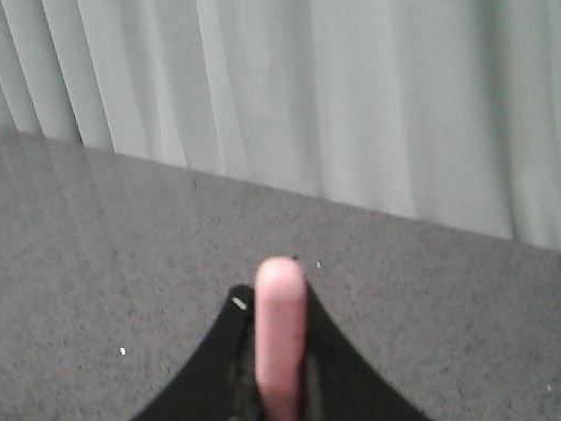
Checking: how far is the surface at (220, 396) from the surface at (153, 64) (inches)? 33.6 in
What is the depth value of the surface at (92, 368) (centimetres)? 51.5 cm
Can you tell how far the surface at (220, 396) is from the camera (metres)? 0.074 m
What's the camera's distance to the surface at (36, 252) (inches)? 28.3 in
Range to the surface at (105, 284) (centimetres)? 63.3 cm
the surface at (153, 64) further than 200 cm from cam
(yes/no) no
